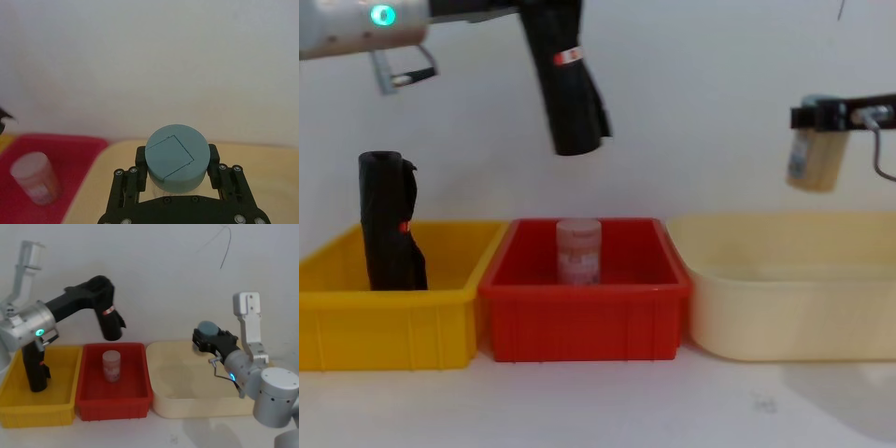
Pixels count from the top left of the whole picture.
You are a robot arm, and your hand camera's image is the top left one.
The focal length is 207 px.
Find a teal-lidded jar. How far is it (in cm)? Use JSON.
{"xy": [175, 157], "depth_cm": 15.7}
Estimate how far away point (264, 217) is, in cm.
9.9
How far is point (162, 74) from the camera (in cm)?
30.3
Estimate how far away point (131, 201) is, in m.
0.123
